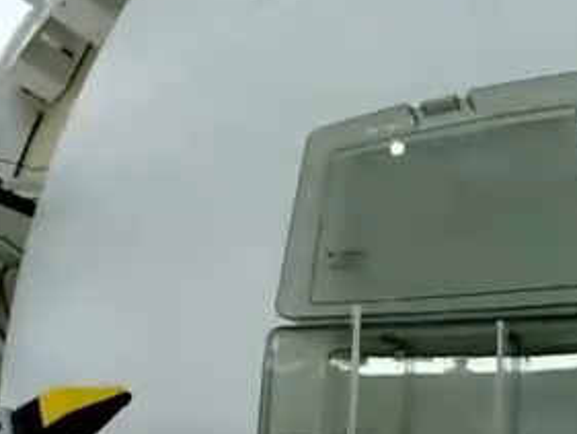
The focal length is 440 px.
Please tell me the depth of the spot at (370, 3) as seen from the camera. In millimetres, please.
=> I'd say 338 mm.
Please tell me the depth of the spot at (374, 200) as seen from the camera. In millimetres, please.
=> I'd say 221 mm.
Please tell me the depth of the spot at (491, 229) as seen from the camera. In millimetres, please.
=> I'd say 177 mm.
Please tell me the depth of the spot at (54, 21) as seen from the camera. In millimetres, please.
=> I'd say 3849 mm.
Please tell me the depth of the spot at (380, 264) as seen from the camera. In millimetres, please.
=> I'd say 202 mm.
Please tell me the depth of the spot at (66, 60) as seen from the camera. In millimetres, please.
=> I'd say 4130 mm.
